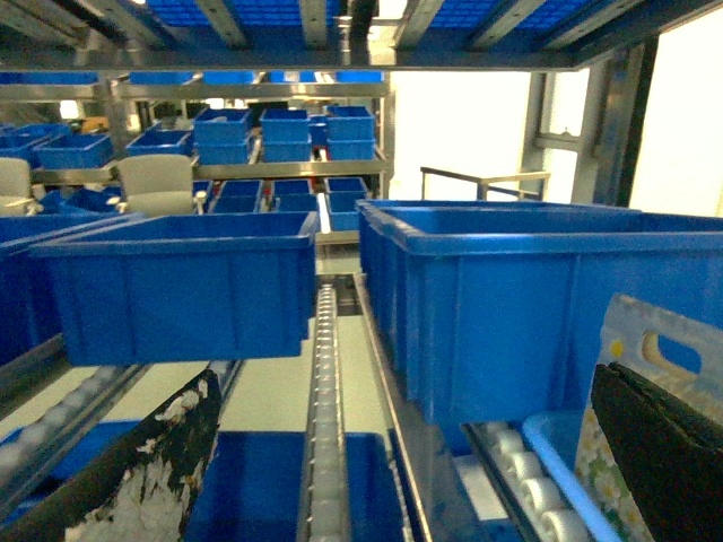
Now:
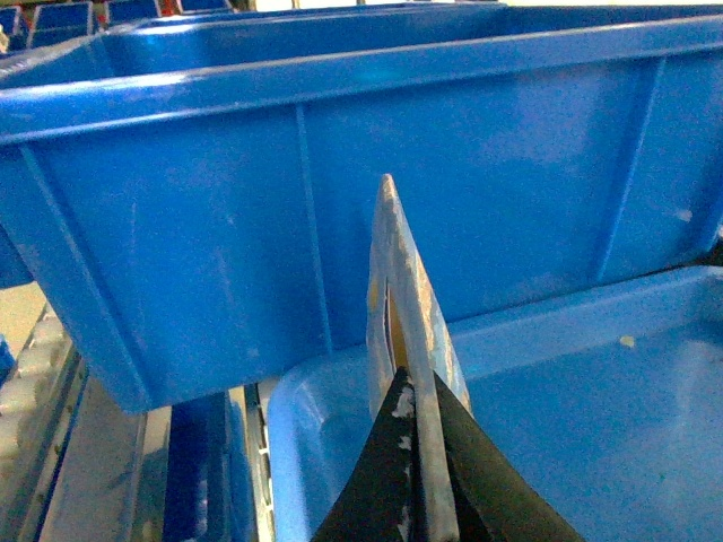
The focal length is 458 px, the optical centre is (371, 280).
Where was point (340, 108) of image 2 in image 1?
[594, 259]
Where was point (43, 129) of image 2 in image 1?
[471, 252]
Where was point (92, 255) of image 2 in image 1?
[459, 315]
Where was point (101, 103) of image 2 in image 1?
[498, 242]
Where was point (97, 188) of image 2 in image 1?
[477, 281]
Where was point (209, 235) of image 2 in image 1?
[515, 314]
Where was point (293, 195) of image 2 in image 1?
[561, 300]
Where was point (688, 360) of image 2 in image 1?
out of view
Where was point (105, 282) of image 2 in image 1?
[459, 331]
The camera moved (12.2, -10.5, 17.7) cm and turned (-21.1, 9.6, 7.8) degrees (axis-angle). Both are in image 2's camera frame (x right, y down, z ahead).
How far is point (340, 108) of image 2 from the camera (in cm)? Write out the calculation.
Match in image 1: (594, 259)
Lens distortion: small
Without the rotation = (594, 259) rotated by (21.1, -9.6, -7.8) degrees = (505, 59)
Shift in x = 505 - 340 = 165 px
Pixels from centre = 505 - 371 = 134 px
Depth = (focal length · move right - pixels from centre · move ahead) / shift = (458 · 12.2 - 134 · 17.7) / 165 = (5587.6 - 2371.8) / 165 = 3215.8 / 165 = 19.5 cm
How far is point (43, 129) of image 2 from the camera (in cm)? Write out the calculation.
Match in image 1: (471, 252)
Lens distortion: small
Without the rotation = (471, 252) rotated by (21.1, -9.6, -7.8) degrees = (381, 64)
Shift in x = 381 - 43 = 338 px
Pixels from centre = 381 - 371 = 10 px
Depth = (focal length · move right - pixels from centre · move ahead) / shift = (458 · 12.2 - 10 · 17.7) / 338 = (5587.6 - 177) / 338 = 5410.6 / 338 = 16.0 cm
